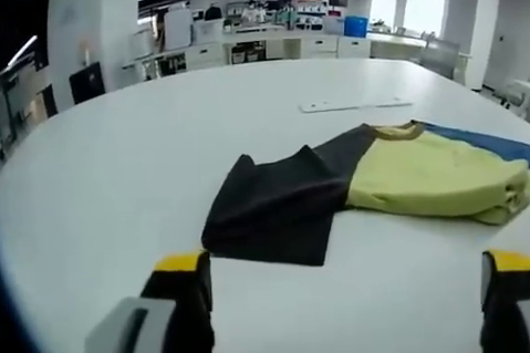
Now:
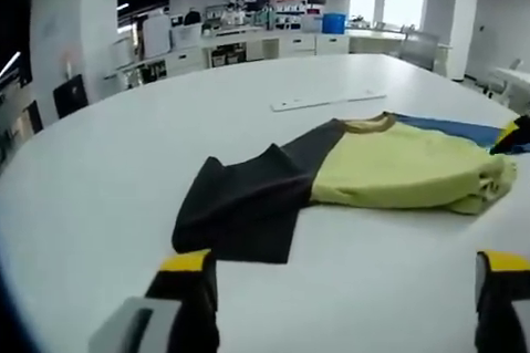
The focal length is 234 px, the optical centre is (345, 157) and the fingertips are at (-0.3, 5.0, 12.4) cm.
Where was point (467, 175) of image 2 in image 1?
[495, 187]
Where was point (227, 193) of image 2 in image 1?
[261, 192]
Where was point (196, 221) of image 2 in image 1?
[229, 220]
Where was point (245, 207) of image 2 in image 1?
[280, 208]
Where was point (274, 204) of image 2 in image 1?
[311, 206]
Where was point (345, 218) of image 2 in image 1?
[379, 223]
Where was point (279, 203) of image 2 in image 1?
[315, 205]
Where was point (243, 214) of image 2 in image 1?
[279, 214]
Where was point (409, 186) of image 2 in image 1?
[440, 195]
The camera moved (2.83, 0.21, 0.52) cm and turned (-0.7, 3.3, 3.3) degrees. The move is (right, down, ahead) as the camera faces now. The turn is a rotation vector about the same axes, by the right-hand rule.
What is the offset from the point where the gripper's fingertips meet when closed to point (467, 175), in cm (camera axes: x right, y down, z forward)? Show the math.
Match in image 1: (495, 187)
Lens distortion: too large to triangulate
Depth ≈ 25.5 cm
Right of the camera ≈ 14.9 cm
Down from the camera ≈ 2.1 cm
From the fingertips = (right, down, depth) - fingertips = (14.9, 2.1, 25.5) - (-0.3, 5.0, 12.4) = (15.2, -2.9, 13.1) cm
Is that point where the fingertips would close? no
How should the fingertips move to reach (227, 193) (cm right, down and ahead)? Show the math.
Match in image 1: (261, 192)
Lens distortion: too large to triangulate
Depth ≈ 25.2 cm
Right of the camera ≈ -14.1 cm
Down from the camera ≈ 4.2 cm
From the fingertips = (right, down, depth) - fingertips = (-14.1, 4.2, 25.2) - (-0.3, 5.0, 12.4) = (-13.8, -0.8, 12.8) cm
Is that point where the fingertips would close? no
